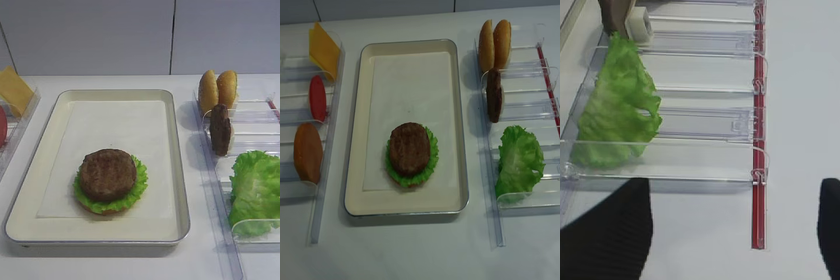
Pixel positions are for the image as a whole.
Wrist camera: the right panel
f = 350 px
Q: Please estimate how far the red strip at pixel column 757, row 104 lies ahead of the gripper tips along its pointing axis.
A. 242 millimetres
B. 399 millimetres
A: A. 242 millimetres
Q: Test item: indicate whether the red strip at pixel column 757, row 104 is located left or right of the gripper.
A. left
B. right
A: B. right
